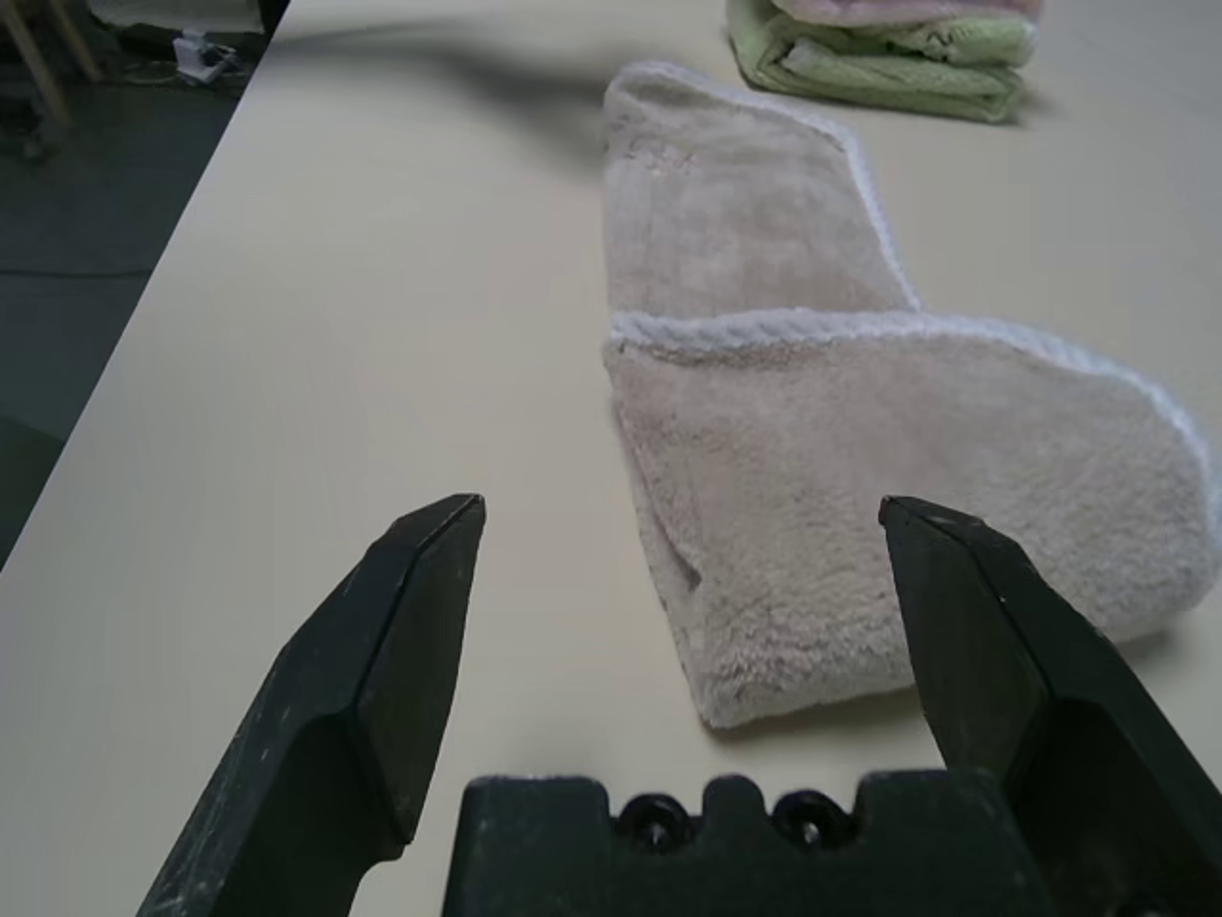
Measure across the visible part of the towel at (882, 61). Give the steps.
True size ≈ 15.7 cm
Edges: (736, 51), (1010, 70)
Size in pixels = sqrt((1010 - 736)^2 + (70 - 51)^2) = 275 px
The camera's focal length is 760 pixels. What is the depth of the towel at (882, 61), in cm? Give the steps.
Distance = focal length * true size / size in pixels = 760 * 15.7 / 275 = 43.4 cm
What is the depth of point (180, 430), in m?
0.219
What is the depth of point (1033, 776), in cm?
8.1
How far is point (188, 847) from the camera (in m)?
0.064
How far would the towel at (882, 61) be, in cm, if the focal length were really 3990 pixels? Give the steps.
Distance = focal length * true size / size in pixels = 3990 * 15.7 / 275 = 227.8 cm
